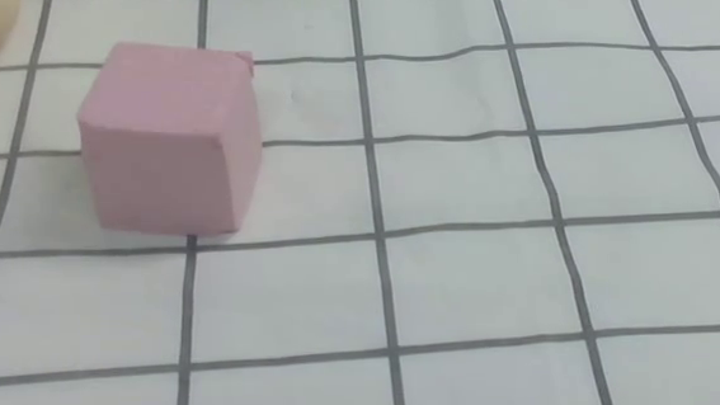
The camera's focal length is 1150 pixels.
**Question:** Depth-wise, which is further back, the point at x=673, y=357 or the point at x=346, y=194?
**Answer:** That's the point at x=346, y=194.

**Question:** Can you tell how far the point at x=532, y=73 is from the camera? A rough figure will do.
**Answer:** 36 centimetres.

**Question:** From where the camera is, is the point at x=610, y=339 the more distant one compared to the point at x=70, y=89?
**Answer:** No

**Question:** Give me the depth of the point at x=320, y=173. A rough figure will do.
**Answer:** It's about 32 centimetres away.

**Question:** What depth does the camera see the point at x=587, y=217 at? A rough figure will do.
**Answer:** Its depth is about 31 centimetres.

